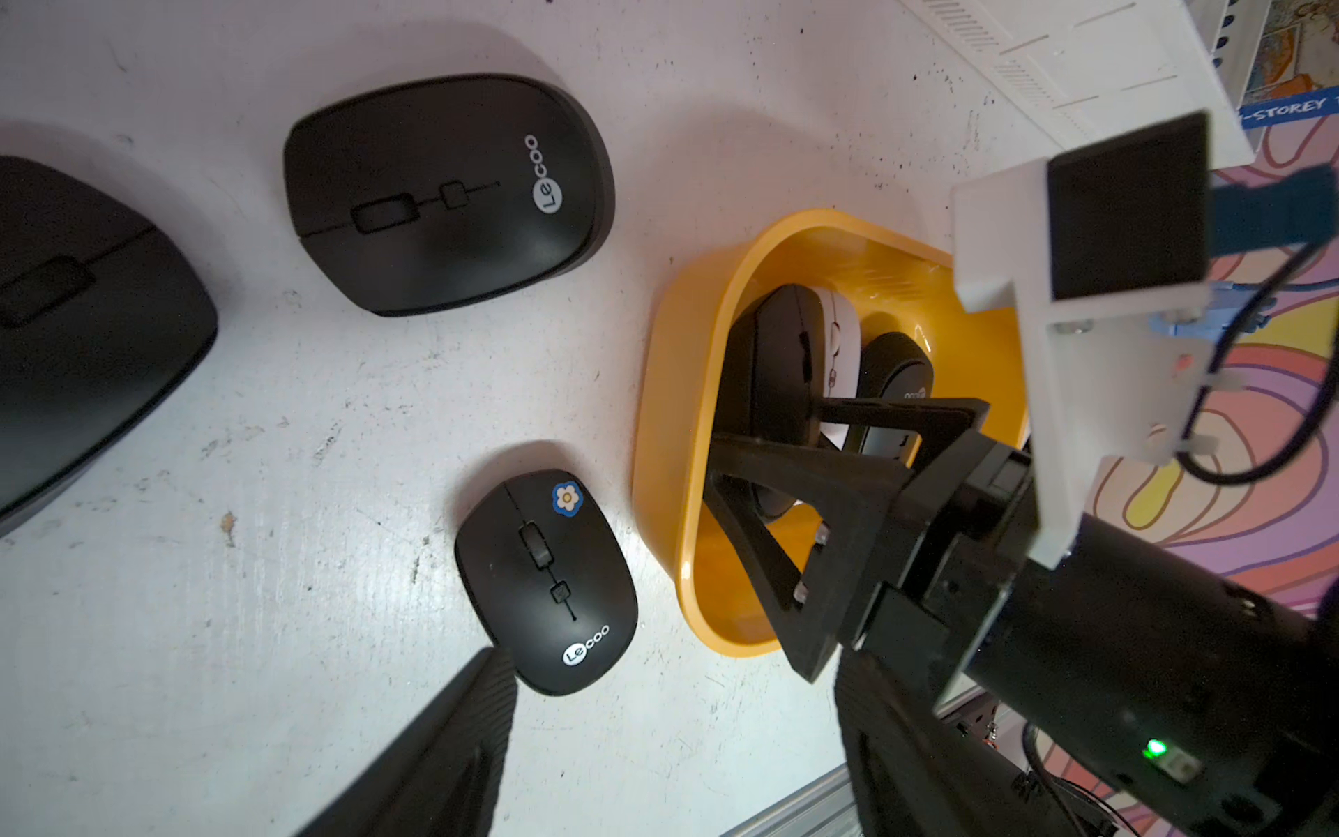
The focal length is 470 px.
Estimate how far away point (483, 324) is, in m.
0.172
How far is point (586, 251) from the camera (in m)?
0.160
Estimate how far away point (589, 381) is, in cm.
19.9
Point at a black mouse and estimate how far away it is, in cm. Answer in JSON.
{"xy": [448, 181], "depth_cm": 13.5}
